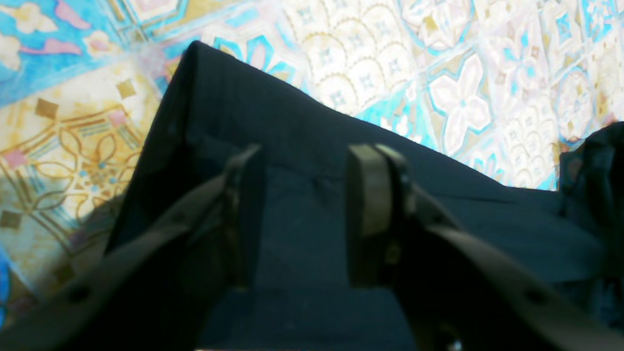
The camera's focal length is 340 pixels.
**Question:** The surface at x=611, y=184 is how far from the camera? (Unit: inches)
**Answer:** 16in

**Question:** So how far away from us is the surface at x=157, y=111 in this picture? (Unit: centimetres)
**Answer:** 18cm

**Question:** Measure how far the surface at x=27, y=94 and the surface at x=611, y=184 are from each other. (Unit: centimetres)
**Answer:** 55cm

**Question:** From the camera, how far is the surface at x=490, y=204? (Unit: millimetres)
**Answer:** 284mm

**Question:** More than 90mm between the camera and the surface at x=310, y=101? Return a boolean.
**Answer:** true

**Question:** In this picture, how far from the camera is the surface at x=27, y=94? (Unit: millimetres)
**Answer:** 154mm

